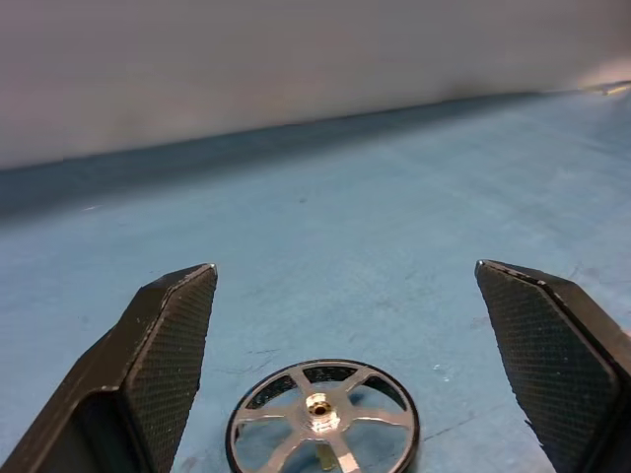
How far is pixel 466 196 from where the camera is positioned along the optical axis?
427 mm

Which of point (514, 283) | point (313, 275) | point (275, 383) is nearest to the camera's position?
point (514, 283)

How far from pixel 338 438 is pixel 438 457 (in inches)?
2.33

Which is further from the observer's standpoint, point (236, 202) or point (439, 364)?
point (236, 202)

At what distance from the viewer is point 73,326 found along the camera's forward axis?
0.26 metres

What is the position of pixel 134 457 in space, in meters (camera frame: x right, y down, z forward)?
(-0.031, 0.036, 0.064)

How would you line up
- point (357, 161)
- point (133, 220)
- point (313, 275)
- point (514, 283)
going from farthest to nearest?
point (357, 161), point (133, 220), point (313, 275), point (514, 283)

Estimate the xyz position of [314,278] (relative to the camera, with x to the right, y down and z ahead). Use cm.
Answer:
(-0.3, 2.9, 30.5)

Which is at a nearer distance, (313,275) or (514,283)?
(514,283)

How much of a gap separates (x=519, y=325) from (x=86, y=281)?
0.31m

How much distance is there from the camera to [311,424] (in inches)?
6.91

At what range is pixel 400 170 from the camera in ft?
1.59

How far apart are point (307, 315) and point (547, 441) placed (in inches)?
8.11

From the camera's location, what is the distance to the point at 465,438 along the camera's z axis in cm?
20.0

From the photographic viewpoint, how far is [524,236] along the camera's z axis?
36.3 cm

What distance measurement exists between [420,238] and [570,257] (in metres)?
0.13

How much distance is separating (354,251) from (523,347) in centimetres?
25.5

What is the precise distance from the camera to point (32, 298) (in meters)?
0.28

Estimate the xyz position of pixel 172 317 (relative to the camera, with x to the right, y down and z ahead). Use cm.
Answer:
(-2.8, 1.5, 7.5)

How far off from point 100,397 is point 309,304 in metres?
0.23

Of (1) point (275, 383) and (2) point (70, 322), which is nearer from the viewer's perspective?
(1) point (275, 383)

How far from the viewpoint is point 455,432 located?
0.20m

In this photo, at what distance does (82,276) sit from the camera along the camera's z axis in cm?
30.0
